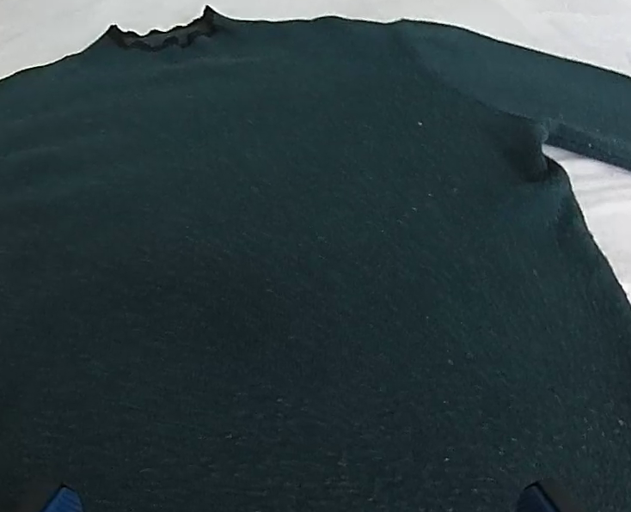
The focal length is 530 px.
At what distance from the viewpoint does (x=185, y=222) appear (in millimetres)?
218

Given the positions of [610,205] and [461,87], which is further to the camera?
[461,87]

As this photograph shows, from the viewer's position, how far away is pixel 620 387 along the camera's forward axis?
154 millimetres

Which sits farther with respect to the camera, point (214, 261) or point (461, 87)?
point (461, 87)

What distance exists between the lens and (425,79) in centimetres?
29.8

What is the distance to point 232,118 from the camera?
0.904 feet

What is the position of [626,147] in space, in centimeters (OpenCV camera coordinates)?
(17.2, -6.6, 25.5)

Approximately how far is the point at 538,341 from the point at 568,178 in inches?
3.98

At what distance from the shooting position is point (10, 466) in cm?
14.0

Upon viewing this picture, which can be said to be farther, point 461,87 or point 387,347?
point 461,87

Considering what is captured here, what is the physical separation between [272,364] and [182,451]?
0.133ft

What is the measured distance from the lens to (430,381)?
0.161 metres

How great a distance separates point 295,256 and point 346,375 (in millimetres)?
57

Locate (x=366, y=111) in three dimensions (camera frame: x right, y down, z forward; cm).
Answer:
(2.7, -7.7, 27.4)

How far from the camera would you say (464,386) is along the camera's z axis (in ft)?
0.522

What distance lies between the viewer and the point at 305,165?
24.3 cm

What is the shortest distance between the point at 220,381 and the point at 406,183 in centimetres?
12.2

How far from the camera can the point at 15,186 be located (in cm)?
24.8

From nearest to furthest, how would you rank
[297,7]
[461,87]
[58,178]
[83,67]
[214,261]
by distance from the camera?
1. [214,261]
2. [58,178]
3. [461,87]
4. [83,67]
5. [297,7]

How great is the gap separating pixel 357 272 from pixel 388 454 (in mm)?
73

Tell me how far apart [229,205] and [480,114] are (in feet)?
0.469

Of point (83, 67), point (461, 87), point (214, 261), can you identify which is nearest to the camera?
point (214, 261)

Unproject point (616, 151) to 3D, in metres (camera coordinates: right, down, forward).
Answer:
(0.164, -0.062, 0.253)
